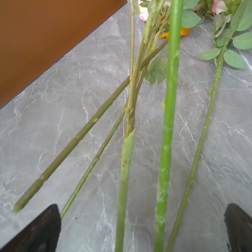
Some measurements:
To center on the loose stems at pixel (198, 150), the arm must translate right.
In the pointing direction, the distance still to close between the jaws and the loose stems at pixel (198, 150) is 113 mm.
